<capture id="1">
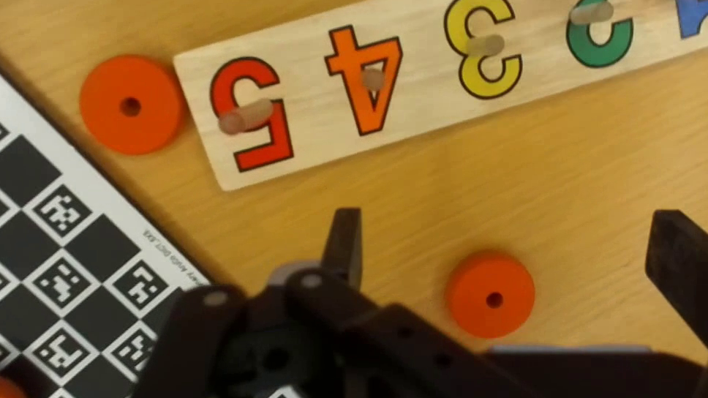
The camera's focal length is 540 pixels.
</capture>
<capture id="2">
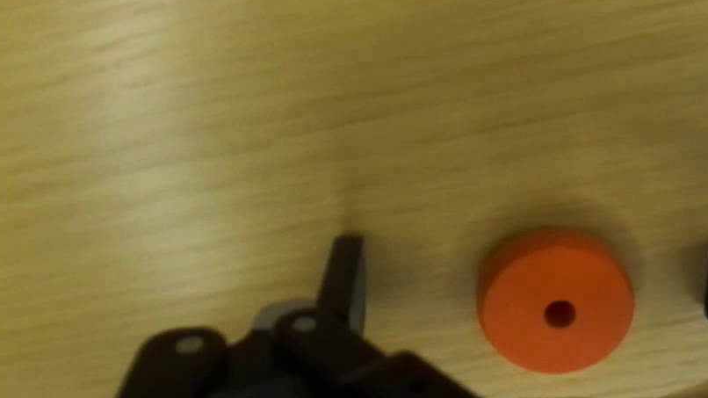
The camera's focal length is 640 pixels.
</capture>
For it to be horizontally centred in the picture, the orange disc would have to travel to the left.
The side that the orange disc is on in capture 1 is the left.
